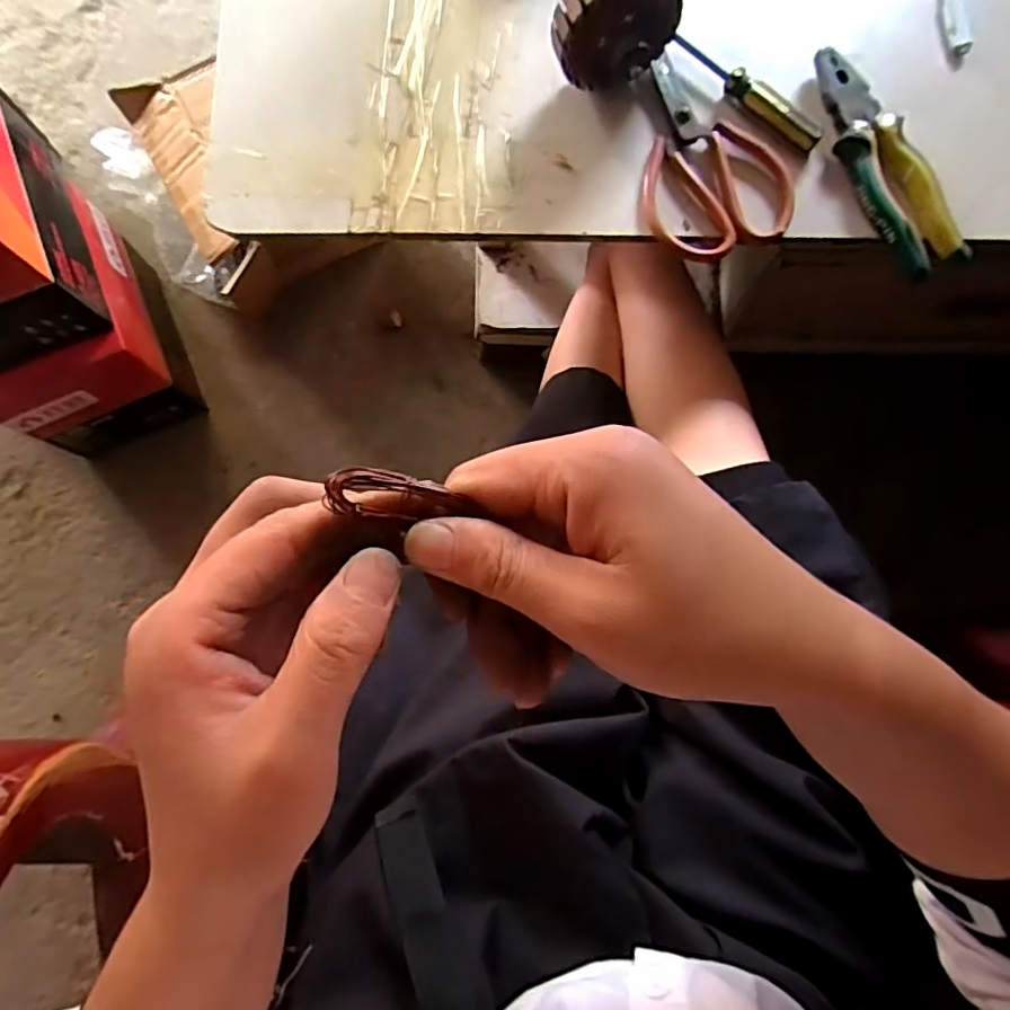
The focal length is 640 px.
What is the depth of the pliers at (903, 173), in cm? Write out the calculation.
Edges: (818, 50), (928, 273)
Physical size across the line of sight ≈ 18.3 cm
Size in the image = √((928 − 818)² + (273 − 50)²) = 249 px
Distance = focal length × physical size ÷ size in the image = 640 × 18.3 ÷ 249 = 47.0 cm
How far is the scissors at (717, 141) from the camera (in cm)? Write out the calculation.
Edges: (665, 53), (665, 244)
Physical size across the line of sight ≈ 14.4 cm
Size in the image = 244 − 53 = 191 px
Distance = focal length × physical size ÷ size in the image = 640 × 14.4 ÷ 191 = 48.3 cm
